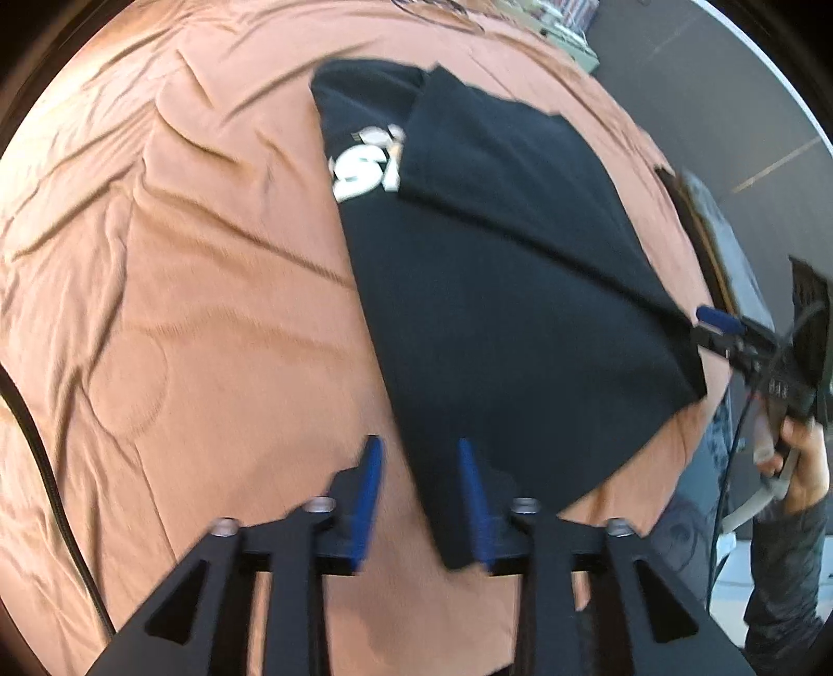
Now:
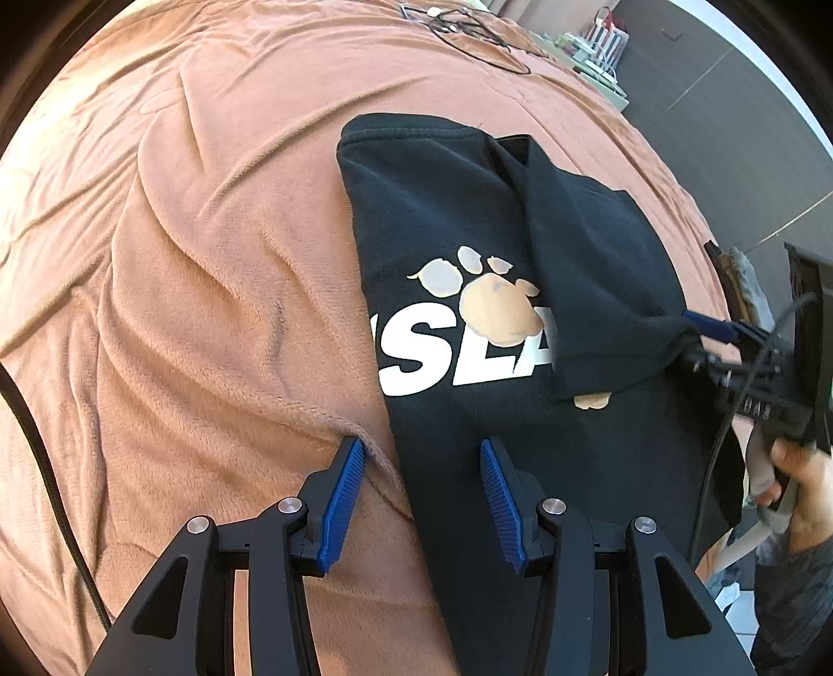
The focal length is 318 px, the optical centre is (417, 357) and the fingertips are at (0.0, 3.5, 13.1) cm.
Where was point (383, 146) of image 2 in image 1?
[342, 76]
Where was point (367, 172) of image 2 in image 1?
[331, 92]
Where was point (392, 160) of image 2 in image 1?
[348, 85]
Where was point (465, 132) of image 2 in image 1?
[402, 66]
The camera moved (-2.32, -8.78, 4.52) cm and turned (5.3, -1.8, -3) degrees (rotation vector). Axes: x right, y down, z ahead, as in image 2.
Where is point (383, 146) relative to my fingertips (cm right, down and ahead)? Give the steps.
In image 1: (342, 76)
Lens distortion: too large to triangulate
Depth by eye ≈ 14.3 cm
Right of the camera ≈ -1.8 cm
Down from the camera ≈ -11.3 cm
From the fingertips = (right, down, depth) - fingertips = (-1.8, -11.3, 14.3) - (0.0, 3.5, 13.1) = (-1.8, -14.8, 1.2) cm
If I closed now, would that point be between the fingertips? no
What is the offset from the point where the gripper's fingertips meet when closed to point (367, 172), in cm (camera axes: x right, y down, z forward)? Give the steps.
In image 1: (331, 92)
Lens distortion: too large to triangulate
Depth by eye ≈ 14.0 cm
Right of the camera ≈ -2.5 cm
Down from the camera ≈ -9.4 cm
From the fingertips = (right, down, depth) - fingertips = (-2.5, -9.4, 14.0) - (0.0, 3.5, 13.1) = (-2.5, -12.9, 0.9) cm
If I closed now, would that point be between the fingertips? no
